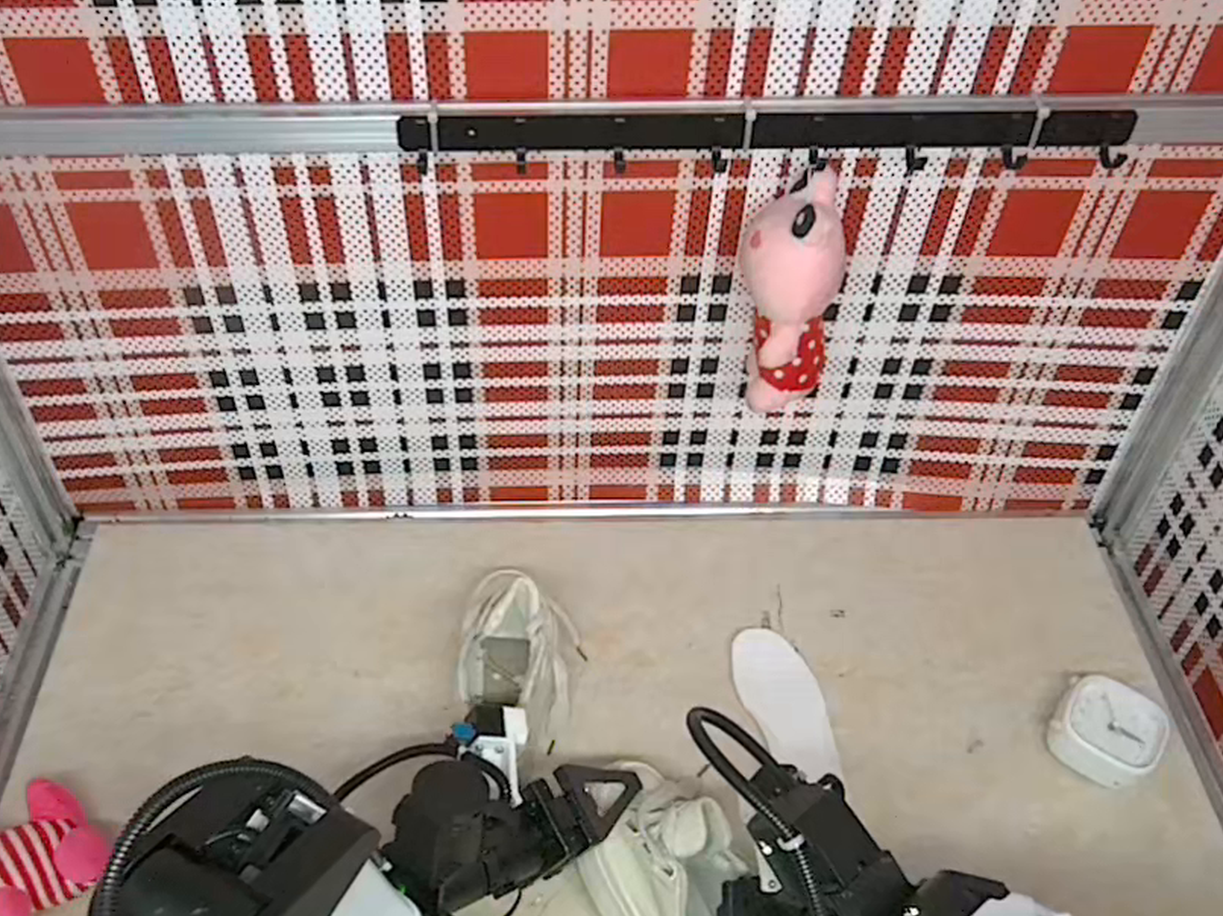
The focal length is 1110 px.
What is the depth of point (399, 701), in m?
1.09
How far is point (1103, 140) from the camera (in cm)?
90.3
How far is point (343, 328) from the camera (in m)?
1.10
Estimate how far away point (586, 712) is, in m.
1.09
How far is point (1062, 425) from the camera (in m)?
1.19
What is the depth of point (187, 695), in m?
1.09
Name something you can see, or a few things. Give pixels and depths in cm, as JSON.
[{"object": "black hook rail", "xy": [619, 132], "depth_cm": 89.6}, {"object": "pink hanging plush toy", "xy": [794, 246], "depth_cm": 91.7}]
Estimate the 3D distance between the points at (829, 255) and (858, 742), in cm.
43.8
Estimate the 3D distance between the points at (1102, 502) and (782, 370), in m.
0.49
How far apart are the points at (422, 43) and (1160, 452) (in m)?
0.84
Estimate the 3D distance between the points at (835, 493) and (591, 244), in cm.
42.4
